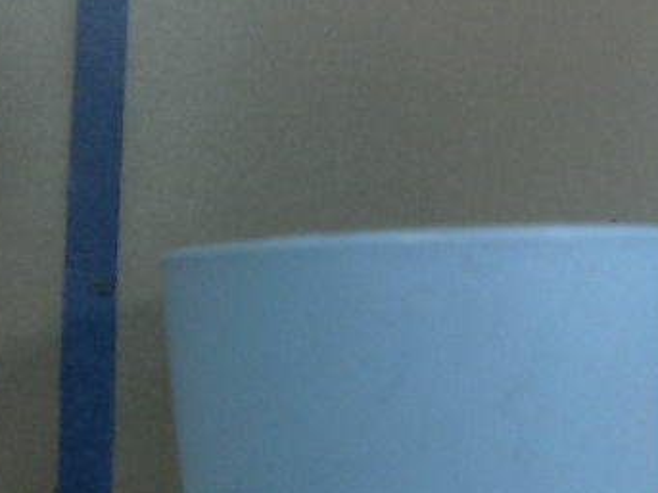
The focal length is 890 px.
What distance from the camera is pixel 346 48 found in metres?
0.190

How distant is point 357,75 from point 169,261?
0.184 feet

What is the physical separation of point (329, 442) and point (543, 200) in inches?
3.48

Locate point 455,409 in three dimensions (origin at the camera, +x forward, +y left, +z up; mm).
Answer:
(126, -18, -23)

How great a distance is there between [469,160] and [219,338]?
7.7cm

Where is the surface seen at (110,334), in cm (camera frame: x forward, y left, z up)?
(17.4, 4.2, -1.7)

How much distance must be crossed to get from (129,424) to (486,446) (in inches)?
3.02

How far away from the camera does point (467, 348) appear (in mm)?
127

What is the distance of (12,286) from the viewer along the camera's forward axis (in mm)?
173

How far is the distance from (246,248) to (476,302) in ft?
0.123

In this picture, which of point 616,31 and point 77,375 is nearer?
point 77,375

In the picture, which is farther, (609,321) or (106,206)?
(106,206)

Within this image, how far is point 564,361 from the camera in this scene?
13.5 cm

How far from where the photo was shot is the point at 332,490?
0.414ft

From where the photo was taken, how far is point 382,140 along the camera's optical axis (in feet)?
0.618

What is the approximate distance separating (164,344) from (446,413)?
2.77 inches

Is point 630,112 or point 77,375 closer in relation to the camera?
point 77,375

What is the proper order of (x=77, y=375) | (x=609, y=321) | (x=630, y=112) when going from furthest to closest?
(x=630, y=112)
(x=77, y=375)
(x=609, y=321)

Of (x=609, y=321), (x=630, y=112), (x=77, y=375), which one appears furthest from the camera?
(x=630, y=112)

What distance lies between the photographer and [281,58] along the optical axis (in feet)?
0.617

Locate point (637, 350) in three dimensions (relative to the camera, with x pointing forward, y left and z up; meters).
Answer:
(0.162, -0.057, -0.019)

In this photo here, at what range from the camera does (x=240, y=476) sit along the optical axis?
0.438 ft

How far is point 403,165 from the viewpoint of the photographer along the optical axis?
0.188 metres
